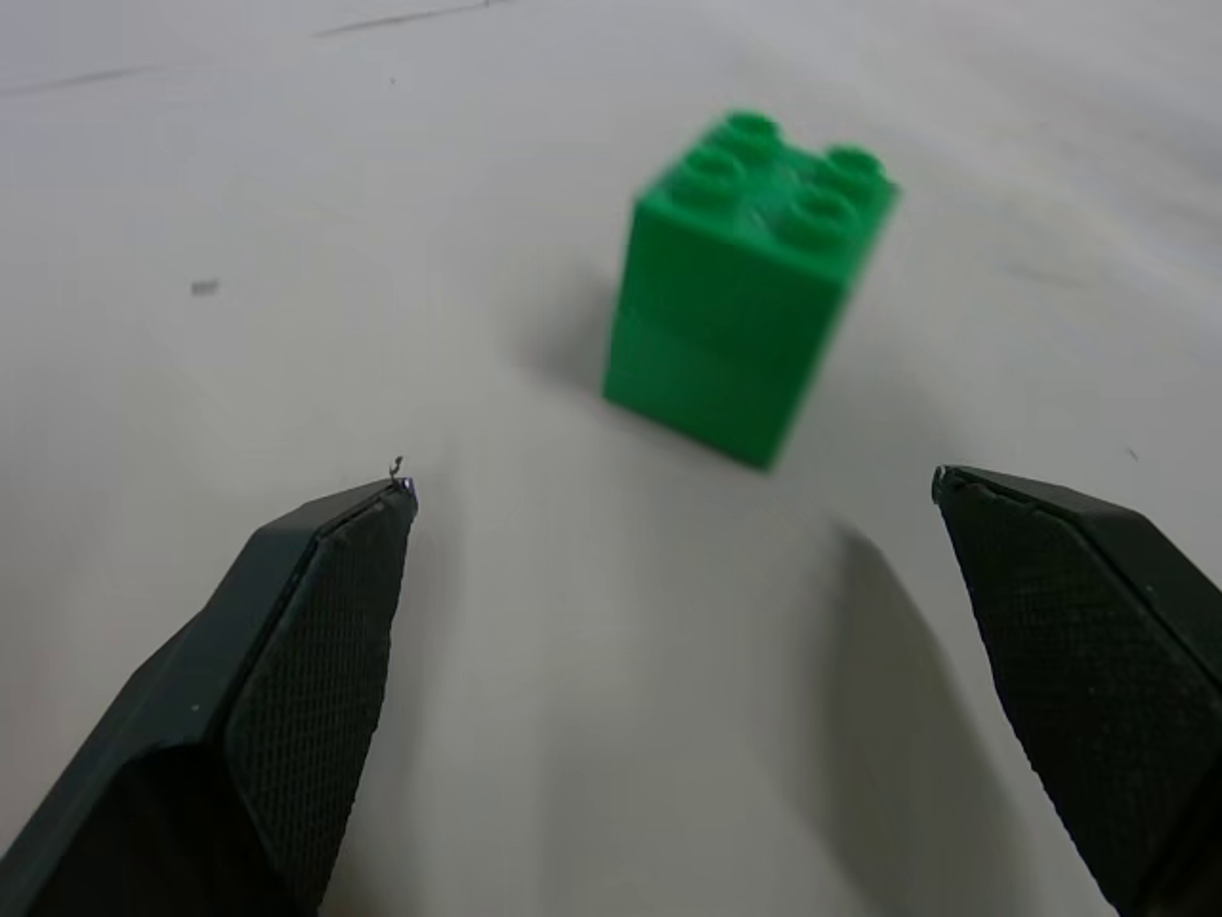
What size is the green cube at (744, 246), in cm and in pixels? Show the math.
True size ≈ 5.0 cm
Opposite edges: (663, 424), (790, 148)
Size in pixels = √((790 − 663)² + (424 − 148)²) = 304 px
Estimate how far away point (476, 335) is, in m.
0.148
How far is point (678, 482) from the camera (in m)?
0.128
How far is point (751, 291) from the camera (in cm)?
11.0
